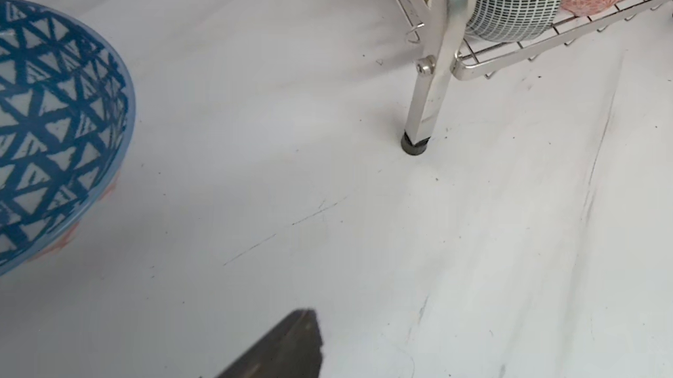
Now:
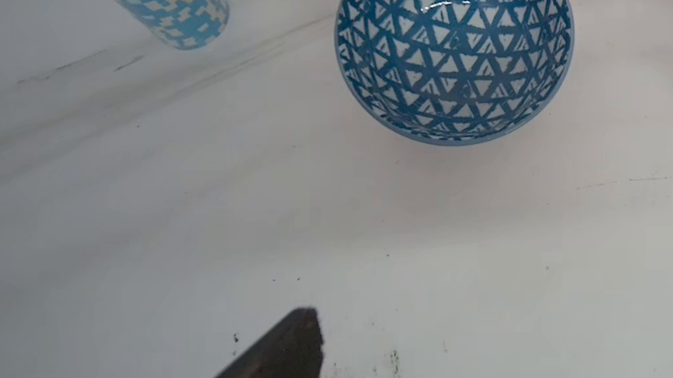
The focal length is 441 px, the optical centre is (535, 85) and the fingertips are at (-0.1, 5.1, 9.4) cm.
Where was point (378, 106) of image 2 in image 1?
out of view
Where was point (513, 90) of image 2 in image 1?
[83, 188]
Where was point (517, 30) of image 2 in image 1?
[72, 111]
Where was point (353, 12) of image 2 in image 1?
out of view
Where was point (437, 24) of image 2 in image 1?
out of view
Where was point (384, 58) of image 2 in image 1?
out of view
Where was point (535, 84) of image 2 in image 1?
[112, 169]
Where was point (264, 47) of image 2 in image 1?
out of view
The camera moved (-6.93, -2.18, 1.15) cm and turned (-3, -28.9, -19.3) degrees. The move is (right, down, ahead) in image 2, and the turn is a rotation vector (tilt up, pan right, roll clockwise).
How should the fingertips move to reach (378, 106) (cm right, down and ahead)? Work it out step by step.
Same point in image 1: out of view, so can't triangulate
Estimated depth ≈ 20.8 cm
Right of the camera = (x - centre x) × depth / focal length = (378 - 535) × 20.8 / 441 = -7.4 cm
Down from the camera = (y - centre y) × depth / focal length = (106 - 85) × 20.8 / 441 = 1.0 cm
From the fingertips = (right, down, depth) - fingertips = (-7.4, 1.0, 20.8) - (-0.1, 5.1, 9.4) = (-7.3, -4.1, 11.4) cm
Between the fingers? no
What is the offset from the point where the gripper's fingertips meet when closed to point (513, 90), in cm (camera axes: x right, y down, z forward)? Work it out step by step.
Same point in image 1: (83, 188)
Lens distortion: small
Corrected for the turn = (83, 188) rotated by (3, 28.9, 19.3) degrees = (398, 58)
Parallax in x = 398 - 513 = -115 px
Pixels from centre = 398 - 535 = -137 px
Depth = (focal length × move right - pixels from centre × move ahead) / parallax = (441 × (-6.93) - (-137) × 1.15) / (-115) = (-3056.13 - (-157.55)) / (-115) = -2898.58 / (-115) = 25.2 cm
Right of the camera = (x - centre x) × depth / focal length = (513 - 535) × 25.2 / 441 = -1.3 cm
Down from the camera = (y - centre y) × depth / focal length = (90 - 85) × 25.2 / 441 = 0.3 cm
From the fingertips = (right, down, depth) - fingertips = (-1.3, 0.3, 25.2) - (-0.1, 5.1, 9.4) = (-1.2, -4.8, 15.8) cm
Between the fingers? no
